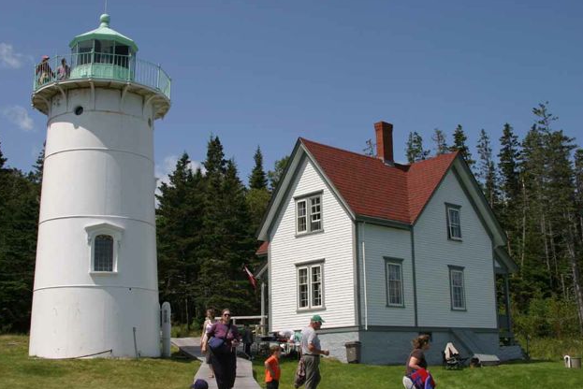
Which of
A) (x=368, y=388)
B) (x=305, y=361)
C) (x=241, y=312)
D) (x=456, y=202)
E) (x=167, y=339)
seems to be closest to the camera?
(x=305, y=361)

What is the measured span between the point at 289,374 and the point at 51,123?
12297mm

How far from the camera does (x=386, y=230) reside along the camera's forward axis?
2696 cm

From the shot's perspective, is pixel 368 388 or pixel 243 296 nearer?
pixel 368 388

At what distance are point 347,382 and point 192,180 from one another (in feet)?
134

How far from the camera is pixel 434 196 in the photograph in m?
29.2

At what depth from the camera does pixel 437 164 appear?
30278mm

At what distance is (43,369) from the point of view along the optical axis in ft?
67.6

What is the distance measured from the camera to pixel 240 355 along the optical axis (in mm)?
24993

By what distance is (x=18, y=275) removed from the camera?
42.9 metres

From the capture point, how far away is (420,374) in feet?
36.6

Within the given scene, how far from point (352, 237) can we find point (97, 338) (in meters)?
9.24

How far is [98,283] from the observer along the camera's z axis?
23.7 m

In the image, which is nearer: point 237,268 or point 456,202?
point 456,202

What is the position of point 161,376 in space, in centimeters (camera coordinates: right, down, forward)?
(-361, 505, 2030)

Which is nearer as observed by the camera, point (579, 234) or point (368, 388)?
point (368, 388)

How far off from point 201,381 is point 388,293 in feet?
57.5

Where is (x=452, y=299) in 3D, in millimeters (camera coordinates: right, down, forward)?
(6390, 4180, 29056)

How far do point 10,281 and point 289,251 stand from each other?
21.1 m

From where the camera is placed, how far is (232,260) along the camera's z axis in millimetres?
48708

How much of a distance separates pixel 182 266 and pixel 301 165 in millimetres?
23318

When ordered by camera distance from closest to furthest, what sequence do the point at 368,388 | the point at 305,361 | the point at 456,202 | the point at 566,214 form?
the point at 305,361 → the point at 368,388 → the point at 456,202 → the point at 566,214

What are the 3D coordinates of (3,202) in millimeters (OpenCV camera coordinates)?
(-24028, 664, 60954)
